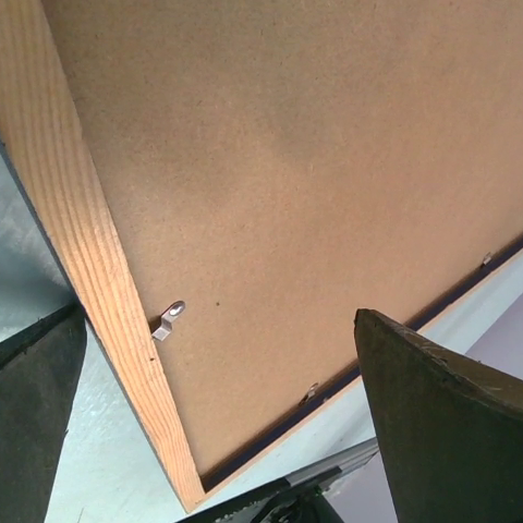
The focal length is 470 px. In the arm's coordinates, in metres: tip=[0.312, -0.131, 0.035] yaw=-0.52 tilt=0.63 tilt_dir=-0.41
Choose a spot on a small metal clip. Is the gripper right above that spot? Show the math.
Small metal clip: pixel (161, 329)
Where the gripper would land: (180, 276)
Gap right in the picture ≈ -0.011 m
Gap up in the picture ≈ -0.023 m
Picture right, in the arm's axes = (cos(yaw), sin(yaw)) = (cos(-0.52), sin(-0.52)) = (0.868, -0.497)
Picture up, in the arm's axes = (-sin(yaw), cos(yaw)) = (0.497, 0.868)
Move = gap right · picture right + gap up · picture up = -0.011 · (0.868, -0.497) + (-0.023) · (0.497, 0.868) = (-0.021, -0.014) m
Target = tip + move = (0.312, -0.131) + (-0.021, -0.014) = (0.291, -0.145) m
Length of the move = √((-0.021)² + (-0.014)²) = 0.025 m
Lined up (within 0.02 m)? 0.025 ≥ 0.02, so no
